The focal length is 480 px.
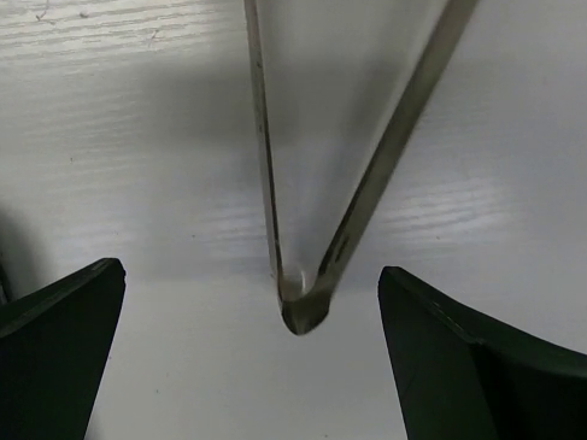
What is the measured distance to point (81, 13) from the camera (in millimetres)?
162

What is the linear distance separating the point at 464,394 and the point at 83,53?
16.3 centimetres

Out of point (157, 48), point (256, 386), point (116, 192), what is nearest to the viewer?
point (157, 48)

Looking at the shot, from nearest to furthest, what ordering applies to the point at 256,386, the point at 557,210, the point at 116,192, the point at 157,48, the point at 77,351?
the point at 77,351, the point at 157,48, the point at 116,192, the point at 557,210, the point at 256,386

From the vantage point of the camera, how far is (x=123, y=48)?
169 mm

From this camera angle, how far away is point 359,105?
0.612ft

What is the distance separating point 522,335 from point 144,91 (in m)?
0.148

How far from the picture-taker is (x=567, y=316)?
24.3 centimetres

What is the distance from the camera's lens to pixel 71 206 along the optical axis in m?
0.193

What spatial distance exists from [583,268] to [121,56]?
8.89 inches

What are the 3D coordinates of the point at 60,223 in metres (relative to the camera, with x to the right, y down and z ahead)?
(-0.099, 0.002, 0.195)

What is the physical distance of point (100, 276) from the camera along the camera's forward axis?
0.425 ft

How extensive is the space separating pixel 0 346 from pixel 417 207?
0.168 meters

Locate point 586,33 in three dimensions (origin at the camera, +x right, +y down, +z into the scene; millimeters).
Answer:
(110, -70, 183)

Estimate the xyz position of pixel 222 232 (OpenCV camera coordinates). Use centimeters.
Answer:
(-3.1, 0.5, 20.5)

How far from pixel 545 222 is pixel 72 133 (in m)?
0.206

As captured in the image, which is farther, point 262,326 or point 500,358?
point 262,326

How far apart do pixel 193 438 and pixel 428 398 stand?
192 millimetres

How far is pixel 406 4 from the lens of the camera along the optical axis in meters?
0.172

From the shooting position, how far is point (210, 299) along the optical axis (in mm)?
219

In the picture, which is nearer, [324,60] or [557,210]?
[324,60]

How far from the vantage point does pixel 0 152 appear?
18.0cm
